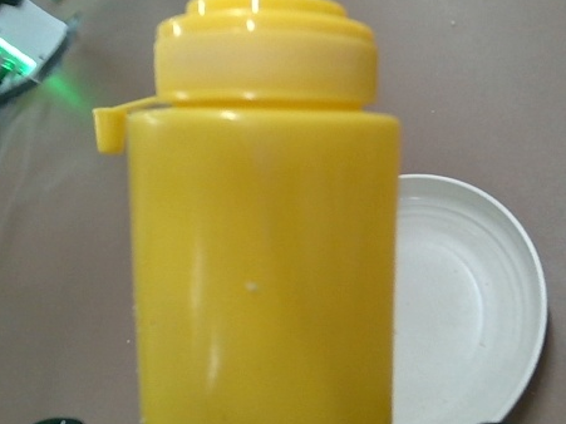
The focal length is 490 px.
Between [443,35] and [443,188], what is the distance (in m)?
0.189

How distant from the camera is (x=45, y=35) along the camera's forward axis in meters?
0.971

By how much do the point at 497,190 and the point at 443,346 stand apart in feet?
0.389

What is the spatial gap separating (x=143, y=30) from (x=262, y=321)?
83.7cm

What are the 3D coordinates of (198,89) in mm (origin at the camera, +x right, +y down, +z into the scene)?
(-13, -19, 76)

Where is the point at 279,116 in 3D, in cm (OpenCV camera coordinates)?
(0.0, -1.4, 7.2)

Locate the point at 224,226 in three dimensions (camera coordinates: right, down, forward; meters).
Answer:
(-0.009, 0.002, 0.073)

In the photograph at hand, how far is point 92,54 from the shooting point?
881 millimetres

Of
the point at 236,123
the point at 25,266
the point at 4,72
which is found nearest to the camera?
the point at 236,123

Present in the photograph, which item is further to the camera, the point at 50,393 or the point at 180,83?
the point at 50,393

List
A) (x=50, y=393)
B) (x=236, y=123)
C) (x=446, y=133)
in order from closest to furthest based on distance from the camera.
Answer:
1. (x=236, y=123)
2. (x=446, y=133)
3. (x=50, y=393)

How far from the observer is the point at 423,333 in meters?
0.300

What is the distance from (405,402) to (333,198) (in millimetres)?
248

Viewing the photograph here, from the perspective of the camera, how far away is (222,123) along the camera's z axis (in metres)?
0.072

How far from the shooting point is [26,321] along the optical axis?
21.99 inches

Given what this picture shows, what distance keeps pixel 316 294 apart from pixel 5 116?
1047 mm

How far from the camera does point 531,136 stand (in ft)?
1.105

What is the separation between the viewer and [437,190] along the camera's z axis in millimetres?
330

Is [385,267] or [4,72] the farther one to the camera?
[4,72]

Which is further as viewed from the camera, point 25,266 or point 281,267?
point 25,266

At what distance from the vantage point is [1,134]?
91.4 centimetres

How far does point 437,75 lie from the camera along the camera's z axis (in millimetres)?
417

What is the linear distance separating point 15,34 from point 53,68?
82 mm
